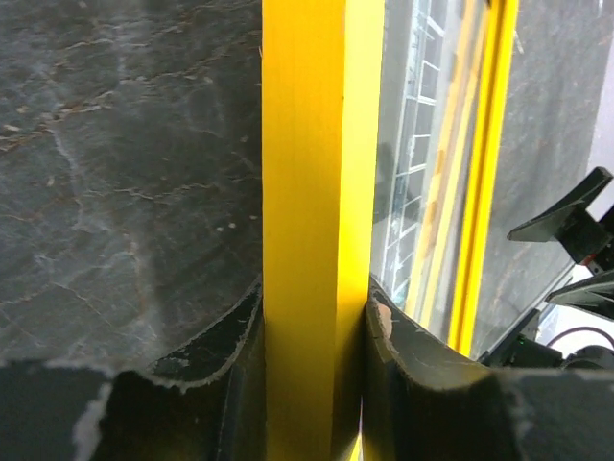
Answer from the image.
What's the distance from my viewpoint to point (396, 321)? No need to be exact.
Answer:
About 0.10 meters.
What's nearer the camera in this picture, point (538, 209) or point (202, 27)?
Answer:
Point (202, 27).
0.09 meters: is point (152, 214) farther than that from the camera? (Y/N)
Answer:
Y.
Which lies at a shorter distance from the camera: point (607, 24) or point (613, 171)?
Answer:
Point (607, 24).
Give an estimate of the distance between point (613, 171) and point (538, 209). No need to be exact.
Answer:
About 0.25 meters.
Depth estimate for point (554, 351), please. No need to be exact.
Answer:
About 0.58 meters.
